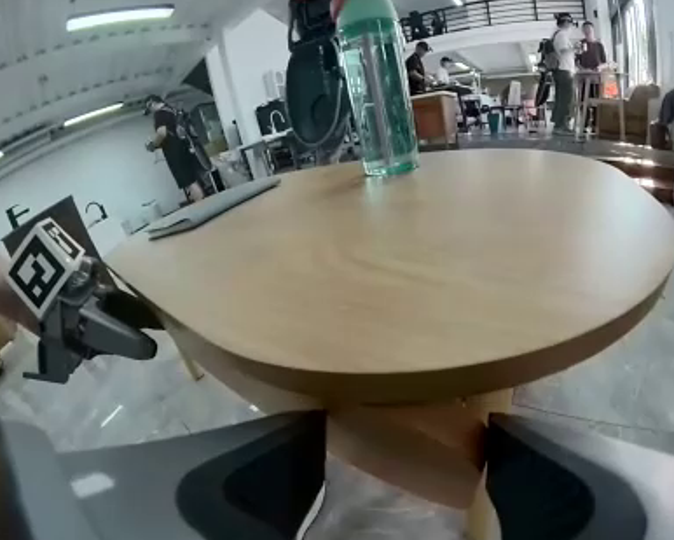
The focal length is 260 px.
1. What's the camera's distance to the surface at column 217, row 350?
Depth: 101 mm.
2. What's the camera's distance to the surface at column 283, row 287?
Depth: 124 mm.
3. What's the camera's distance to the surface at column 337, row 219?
Depth: 197 mm.
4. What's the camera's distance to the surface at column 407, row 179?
Depth: 273 mm.
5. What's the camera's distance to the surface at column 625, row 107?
Depth: 1462 mm.
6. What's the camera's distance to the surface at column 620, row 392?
Depth: 298 mm.
